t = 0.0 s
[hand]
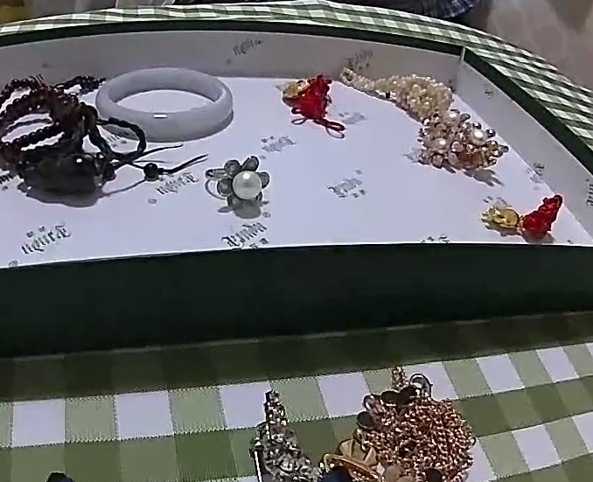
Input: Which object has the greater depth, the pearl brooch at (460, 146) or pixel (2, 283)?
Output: The pearl brooch at (460, 146).
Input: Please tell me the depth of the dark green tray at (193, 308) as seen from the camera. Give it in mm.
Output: About 143 mm.
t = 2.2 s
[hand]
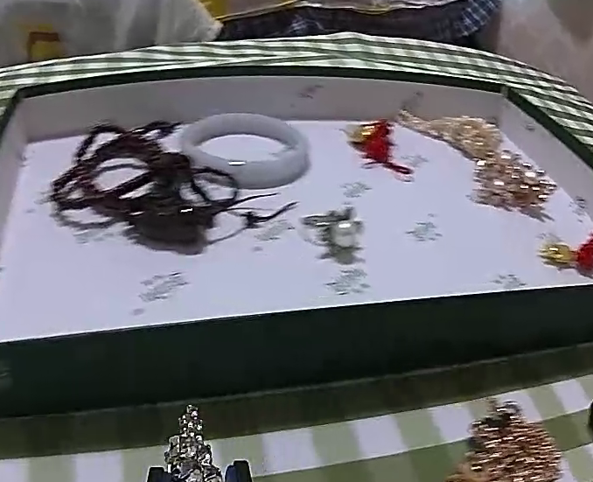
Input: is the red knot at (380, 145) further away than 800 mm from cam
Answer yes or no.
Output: No.
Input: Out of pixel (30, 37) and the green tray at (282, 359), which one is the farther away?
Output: Pixel (30, 37).
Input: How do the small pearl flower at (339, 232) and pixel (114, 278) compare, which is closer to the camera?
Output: Pixel (114, 278).
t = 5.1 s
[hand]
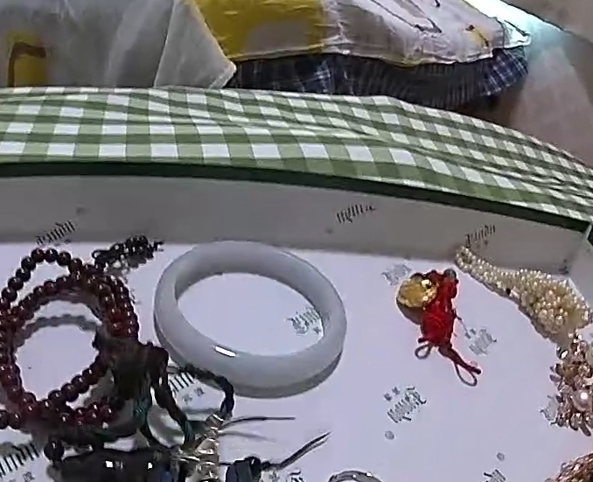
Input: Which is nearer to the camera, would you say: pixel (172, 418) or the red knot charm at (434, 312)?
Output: Pixel (172, 418).
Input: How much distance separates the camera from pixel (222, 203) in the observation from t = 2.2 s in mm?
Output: About 245 mm.
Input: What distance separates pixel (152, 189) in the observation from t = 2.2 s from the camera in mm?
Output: About 238 mm.
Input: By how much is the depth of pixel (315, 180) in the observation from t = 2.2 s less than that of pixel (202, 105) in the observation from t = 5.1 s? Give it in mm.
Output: 114 mm.
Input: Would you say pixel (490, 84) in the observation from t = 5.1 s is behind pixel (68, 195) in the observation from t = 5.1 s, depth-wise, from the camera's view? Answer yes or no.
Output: Yes.
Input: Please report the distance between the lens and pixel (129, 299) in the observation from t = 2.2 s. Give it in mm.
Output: About 192 mm.
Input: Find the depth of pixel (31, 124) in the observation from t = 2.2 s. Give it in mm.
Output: About 286 mm.
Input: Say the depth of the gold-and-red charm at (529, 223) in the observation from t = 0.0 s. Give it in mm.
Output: About 233 mm.
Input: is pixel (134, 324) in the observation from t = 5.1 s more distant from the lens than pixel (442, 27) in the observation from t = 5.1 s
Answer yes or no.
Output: No.
